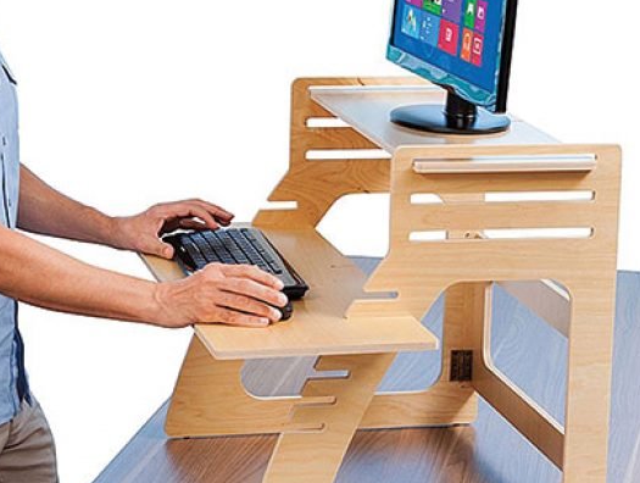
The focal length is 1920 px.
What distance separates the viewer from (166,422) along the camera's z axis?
11.9 feet

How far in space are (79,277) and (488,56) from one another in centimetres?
79

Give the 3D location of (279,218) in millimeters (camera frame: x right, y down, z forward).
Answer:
(-80, -45, 3809)

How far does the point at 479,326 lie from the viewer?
12.3 ft

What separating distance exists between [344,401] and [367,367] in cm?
7

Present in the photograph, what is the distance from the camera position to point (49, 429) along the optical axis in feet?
11.9

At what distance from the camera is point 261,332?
10.0 feet

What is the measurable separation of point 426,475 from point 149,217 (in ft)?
2.41

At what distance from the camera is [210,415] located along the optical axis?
11.9 feet

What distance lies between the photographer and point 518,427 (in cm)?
355

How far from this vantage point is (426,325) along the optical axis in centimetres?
426

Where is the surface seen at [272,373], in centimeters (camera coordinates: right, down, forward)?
(-10, 27, 391)

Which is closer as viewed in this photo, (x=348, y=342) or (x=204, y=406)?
(x=348, y=342)

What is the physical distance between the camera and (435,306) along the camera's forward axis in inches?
174

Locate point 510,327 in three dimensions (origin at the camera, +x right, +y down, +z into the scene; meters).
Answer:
(0.42, 0.19, 4.32)

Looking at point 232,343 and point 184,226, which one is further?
point 184,226

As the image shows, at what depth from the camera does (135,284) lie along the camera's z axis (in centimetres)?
309

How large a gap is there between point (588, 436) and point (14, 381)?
1014mm

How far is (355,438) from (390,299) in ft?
1.95

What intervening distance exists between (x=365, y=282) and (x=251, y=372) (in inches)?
24.3

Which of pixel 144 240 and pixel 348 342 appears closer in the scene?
pixel 348 342
